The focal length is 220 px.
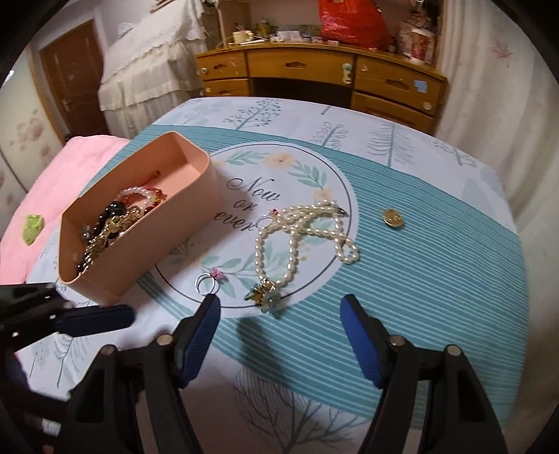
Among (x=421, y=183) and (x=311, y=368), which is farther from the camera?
(x=421, y=183)

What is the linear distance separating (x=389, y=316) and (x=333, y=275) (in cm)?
5.1

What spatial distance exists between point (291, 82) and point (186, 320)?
97.6cm

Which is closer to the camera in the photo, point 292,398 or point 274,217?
point 292,398

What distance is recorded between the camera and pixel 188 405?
0.101 meters

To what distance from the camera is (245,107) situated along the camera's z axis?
0.318 meters

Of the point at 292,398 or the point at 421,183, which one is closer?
the point at 292,398

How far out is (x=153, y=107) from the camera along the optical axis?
1044 millimetres

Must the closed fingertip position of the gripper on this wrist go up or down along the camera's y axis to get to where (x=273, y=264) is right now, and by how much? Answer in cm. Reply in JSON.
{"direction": "up", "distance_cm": 1.9}

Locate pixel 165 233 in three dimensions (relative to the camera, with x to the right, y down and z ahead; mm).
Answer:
(-90, -6, 151)

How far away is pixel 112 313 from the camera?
0.098 meters

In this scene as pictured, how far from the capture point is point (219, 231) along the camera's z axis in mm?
175

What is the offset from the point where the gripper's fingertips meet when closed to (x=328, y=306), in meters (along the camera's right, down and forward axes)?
(0.031, 0.007, 0.005)

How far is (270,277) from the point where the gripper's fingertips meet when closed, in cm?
2.4

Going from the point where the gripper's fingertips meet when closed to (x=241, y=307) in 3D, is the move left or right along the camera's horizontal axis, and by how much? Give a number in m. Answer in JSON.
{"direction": "left", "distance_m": 0.028}

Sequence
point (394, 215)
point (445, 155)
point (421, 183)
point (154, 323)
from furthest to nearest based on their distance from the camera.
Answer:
point (445, 155)
point (421, 183)
point (394, 215)
point (154, 323)

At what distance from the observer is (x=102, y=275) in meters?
0.121

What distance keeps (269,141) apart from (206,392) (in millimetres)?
264

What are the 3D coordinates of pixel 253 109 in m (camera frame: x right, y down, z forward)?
(-0.046, -0.220, 0.310)

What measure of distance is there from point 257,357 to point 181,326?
0.195ft

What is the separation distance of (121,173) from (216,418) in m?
0.257

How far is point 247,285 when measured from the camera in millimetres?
147

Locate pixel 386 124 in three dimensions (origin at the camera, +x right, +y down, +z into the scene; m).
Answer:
(0.163, -0.178, 0.264)

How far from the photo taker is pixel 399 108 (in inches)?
23.82

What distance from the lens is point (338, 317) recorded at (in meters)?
0.130

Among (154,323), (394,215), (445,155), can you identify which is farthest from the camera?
(445,155)

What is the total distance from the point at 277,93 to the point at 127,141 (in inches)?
27.08
